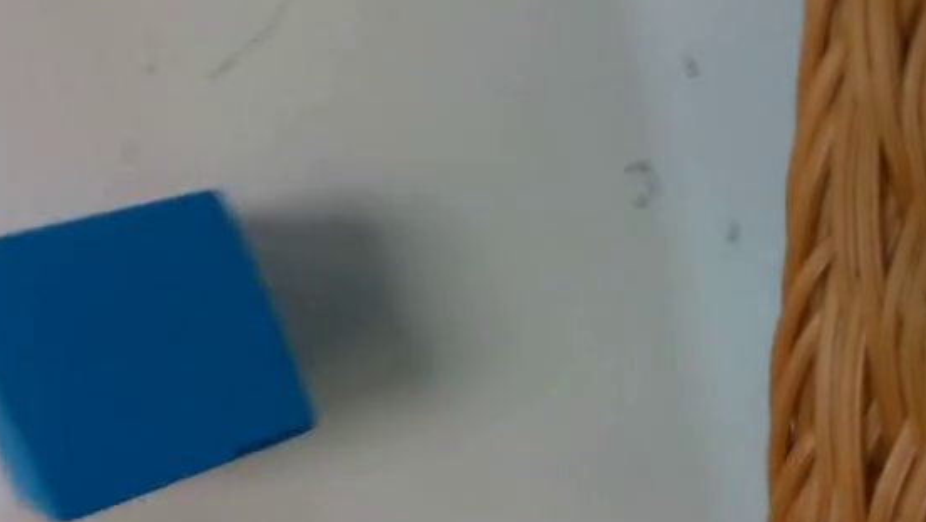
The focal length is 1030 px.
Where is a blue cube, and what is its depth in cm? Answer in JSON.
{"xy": [140, 351], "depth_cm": 19.0}
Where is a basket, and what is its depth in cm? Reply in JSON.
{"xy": [911, 286], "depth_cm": 8.2}
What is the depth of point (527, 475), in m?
0.29
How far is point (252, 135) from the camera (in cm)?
25.7
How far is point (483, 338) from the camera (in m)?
0.29
